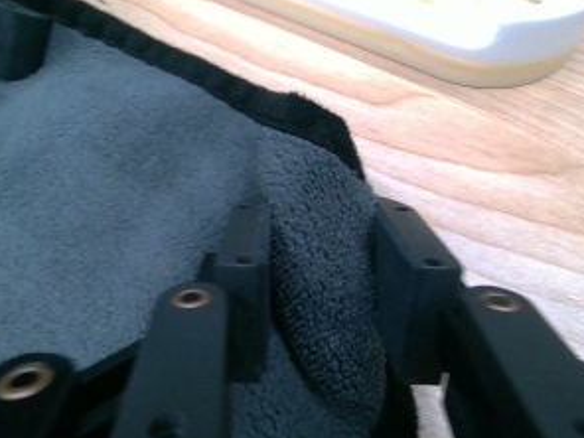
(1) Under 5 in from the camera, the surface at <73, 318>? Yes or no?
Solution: yes
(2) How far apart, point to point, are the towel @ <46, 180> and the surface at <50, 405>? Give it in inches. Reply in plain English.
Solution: About 3.0 in apart.
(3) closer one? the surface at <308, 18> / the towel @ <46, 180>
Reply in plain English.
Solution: It looks like the towel @ <46, 180> is nearer.
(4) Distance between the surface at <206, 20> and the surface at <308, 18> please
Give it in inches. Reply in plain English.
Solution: Close to 1.6 in.
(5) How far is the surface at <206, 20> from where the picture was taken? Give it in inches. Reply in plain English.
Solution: The surface at <206, 20> sits about 6.6 in away.
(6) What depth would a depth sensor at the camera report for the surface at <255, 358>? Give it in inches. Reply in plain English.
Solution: Approximately 2.9 in.
